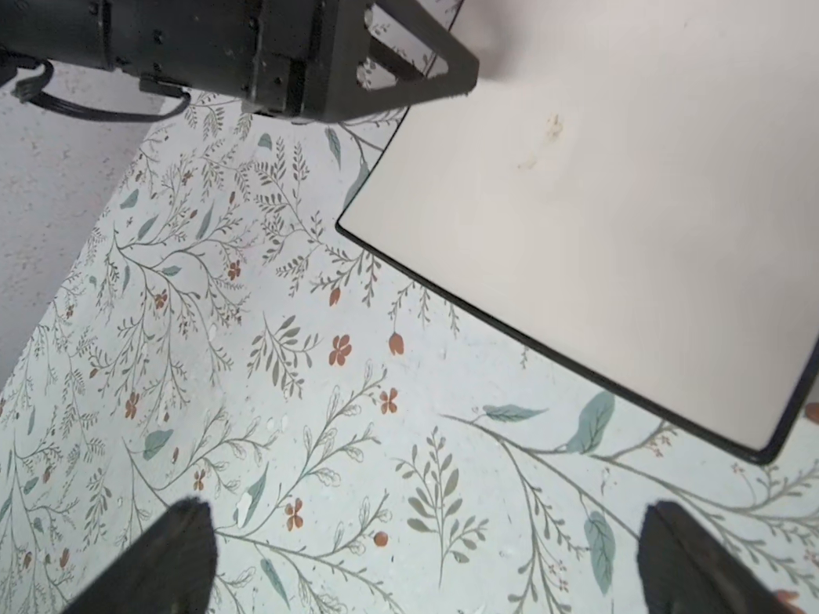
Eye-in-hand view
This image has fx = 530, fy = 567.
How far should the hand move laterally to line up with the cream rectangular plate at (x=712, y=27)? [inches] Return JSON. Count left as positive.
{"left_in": -4.9}
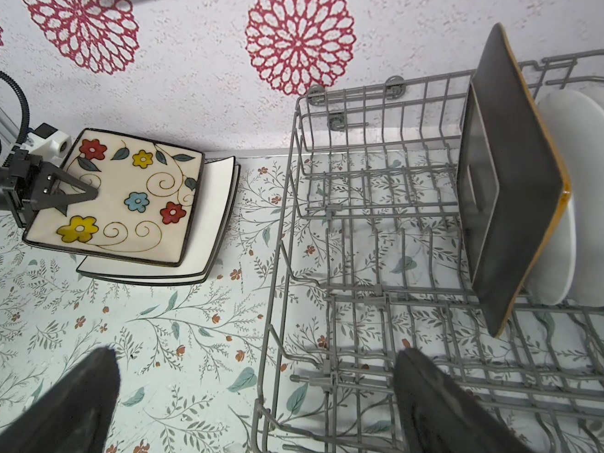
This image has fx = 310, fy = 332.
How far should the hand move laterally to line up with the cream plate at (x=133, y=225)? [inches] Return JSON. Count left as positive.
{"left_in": 7.0}
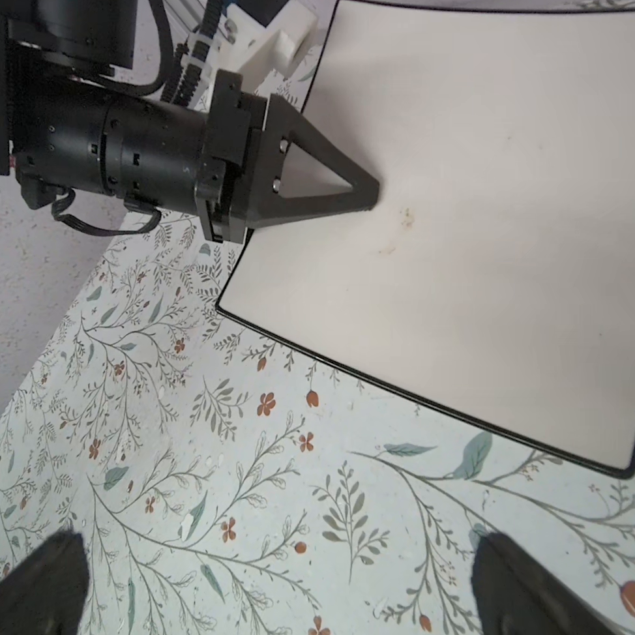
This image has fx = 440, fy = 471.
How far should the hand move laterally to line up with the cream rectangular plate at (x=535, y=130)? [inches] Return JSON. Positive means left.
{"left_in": -5.7}
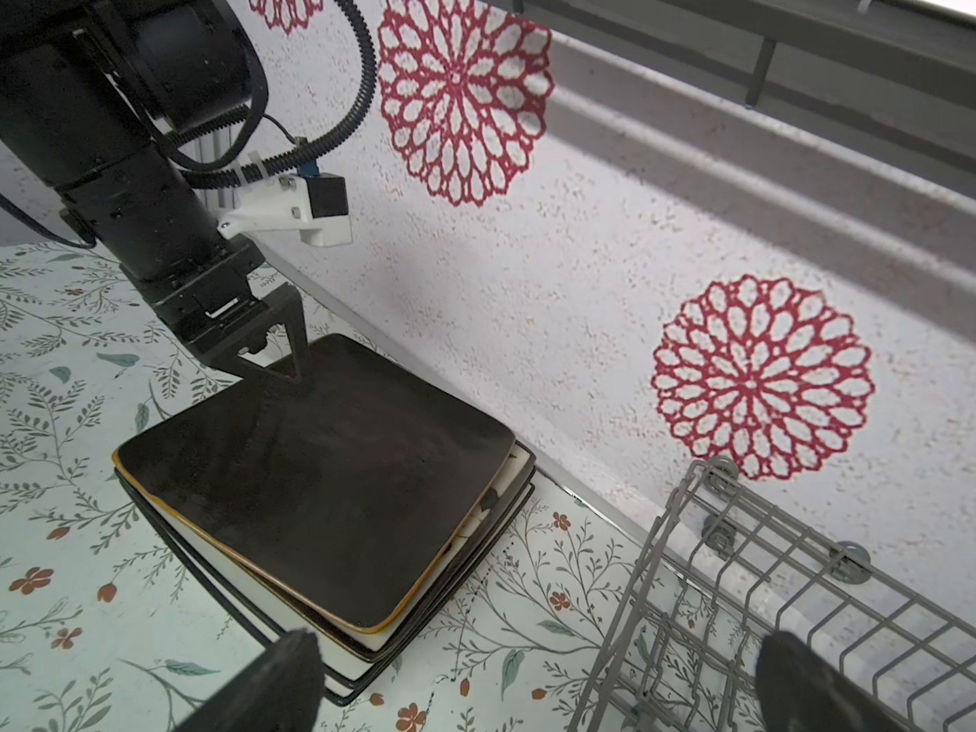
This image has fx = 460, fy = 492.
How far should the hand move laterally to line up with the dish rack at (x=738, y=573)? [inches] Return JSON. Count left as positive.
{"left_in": -7.4}
